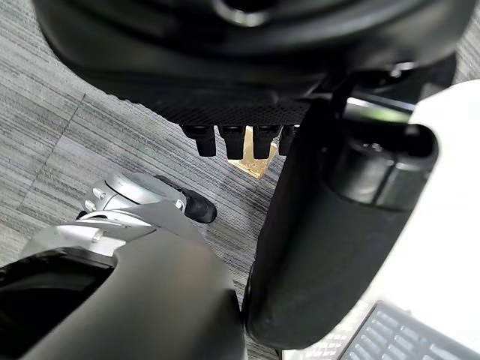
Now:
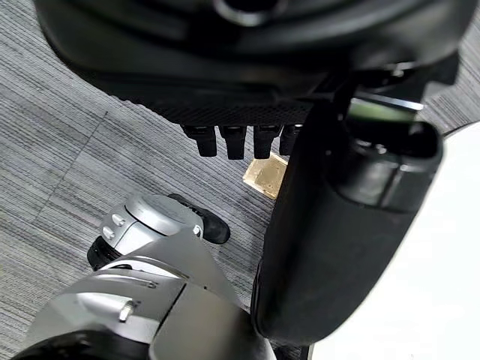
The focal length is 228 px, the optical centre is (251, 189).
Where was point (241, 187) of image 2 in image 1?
[225, 167]
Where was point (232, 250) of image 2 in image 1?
[220, 229]
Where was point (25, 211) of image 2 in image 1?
[10, 198]
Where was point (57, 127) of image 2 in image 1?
[35, 111]
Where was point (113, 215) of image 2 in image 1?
[94, 189]
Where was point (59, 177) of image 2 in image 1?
[41, 162]
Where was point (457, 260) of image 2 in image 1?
[423, 222]
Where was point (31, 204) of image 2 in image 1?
[15, 190]
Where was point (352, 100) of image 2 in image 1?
on the gripper
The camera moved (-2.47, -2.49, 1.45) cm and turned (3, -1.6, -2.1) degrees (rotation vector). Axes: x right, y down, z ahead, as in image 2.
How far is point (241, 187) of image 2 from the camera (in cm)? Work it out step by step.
In image 1: (225, 167)
Lens distortion: small
With the camera's turn undone = (225, 167) rotated by (-3, 1.6, 2.1) degrees = (232, 178)
Disparity in x = 232 - 241 = -9 px, too small to triangulate
Depth by eye: about 64.4 cm
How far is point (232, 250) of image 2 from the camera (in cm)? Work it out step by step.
In image 1: (220, 229)
Lens distortion: small
With the camera's turn undone = (220, 229) rotated by (-3, 1.6, 2.1) degrees = (224, 240)
Disparity in y = 240 - 250 = -10 px
Pixels from centre = 240 - 189 = 51 px
Depth = (focal length * move down - pixels from centre * move ahead) / disparity = (228 * (-2.49) - 51 * 1.45) / (-10) = (-567.72 - 73.95) / (-10) = -641.67 / (-10) = 64.2 cm
